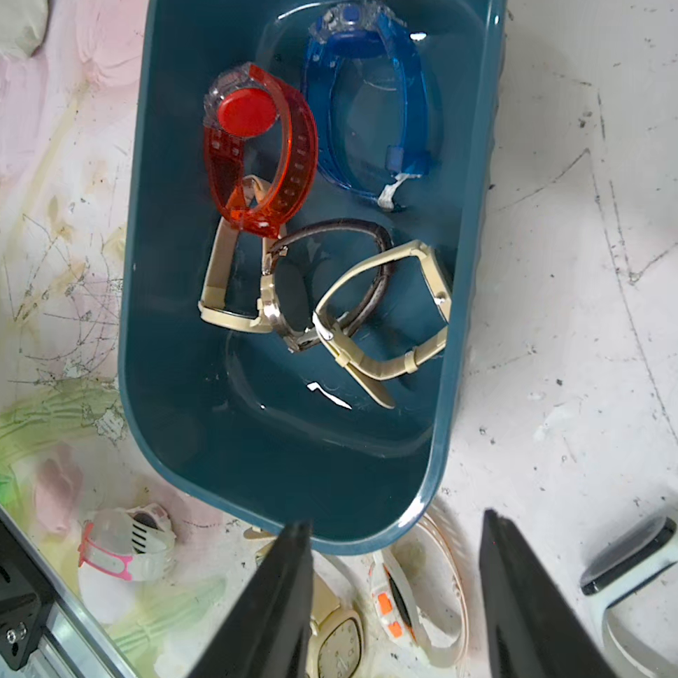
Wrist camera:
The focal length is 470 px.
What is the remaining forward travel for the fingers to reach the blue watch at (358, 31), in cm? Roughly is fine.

17

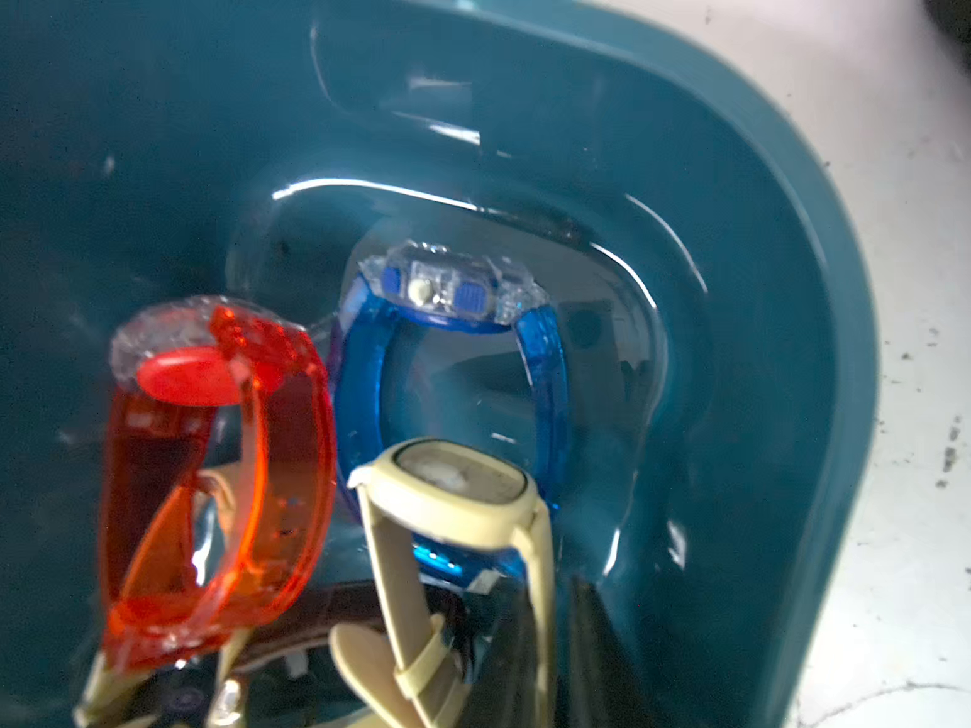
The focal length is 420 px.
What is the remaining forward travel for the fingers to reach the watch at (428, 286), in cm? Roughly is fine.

2

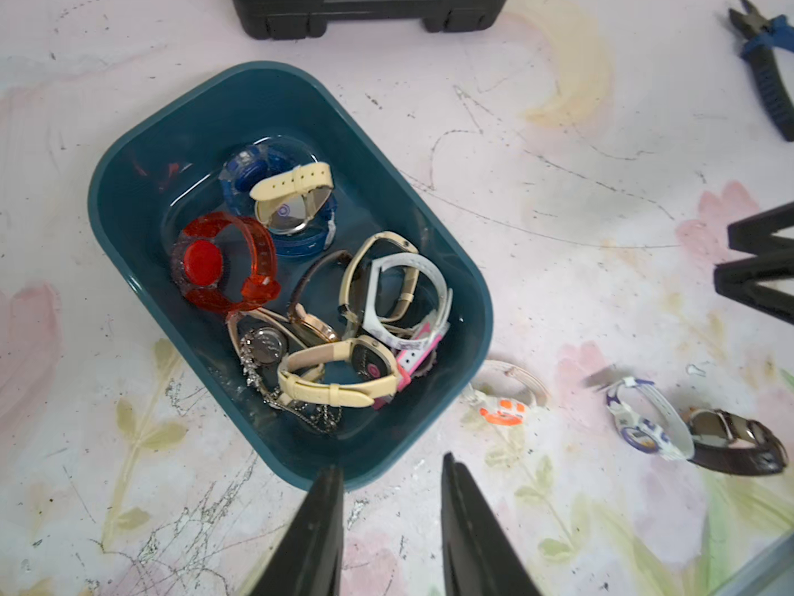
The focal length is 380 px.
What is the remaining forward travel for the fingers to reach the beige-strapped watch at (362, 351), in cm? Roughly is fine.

13

